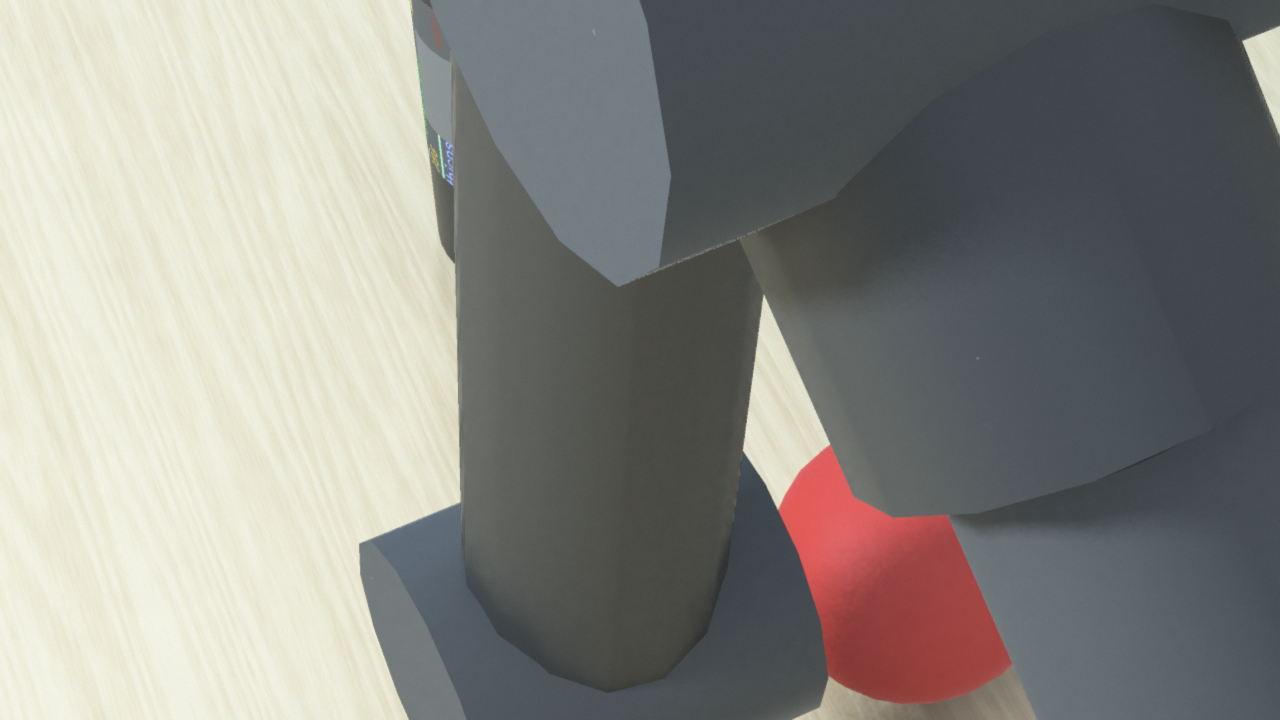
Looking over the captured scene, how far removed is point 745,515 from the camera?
68.5 cm

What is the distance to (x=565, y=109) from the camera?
1.052 ft

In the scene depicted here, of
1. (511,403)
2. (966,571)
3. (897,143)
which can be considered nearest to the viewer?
(897,143)

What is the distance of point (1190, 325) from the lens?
1.037 ft

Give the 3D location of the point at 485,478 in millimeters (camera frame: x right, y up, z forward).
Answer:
(-31, -24, 618)

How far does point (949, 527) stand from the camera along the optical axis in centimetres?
82.5

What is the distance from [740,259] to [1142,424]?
235 millimetres

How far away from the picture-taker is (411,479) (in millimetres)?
933

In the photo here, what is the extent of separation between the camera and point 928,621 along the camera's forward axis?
82.4cm

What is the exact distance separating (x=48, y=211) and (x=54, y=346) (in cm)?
5.9

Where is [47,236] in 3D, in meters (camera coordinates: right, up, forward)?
(-0.194, 0.040, 1.003)

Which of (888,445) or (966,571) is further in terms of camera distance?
(966,571)

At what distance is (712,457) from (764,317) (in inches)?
14.44

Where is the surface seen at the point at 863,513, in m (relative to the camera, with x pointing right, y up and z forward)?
(0.060, -0.042, 0.830)

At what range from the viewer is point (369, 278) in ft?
3.237

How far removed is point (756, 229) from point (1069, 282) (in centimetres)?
3.3

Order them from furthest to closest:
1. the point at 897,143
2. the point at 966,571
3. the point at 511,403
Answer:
the point at 966,571 > the point at 511,403 > the point at 897,143

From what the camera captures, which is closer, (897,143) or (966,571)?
(897,143)

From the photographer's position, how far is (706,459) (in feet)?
1.982

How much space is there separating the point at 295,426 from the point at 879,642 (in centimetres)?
21.6

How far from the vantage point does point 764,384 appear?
953mm

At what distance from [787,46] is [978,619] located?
1.797ft
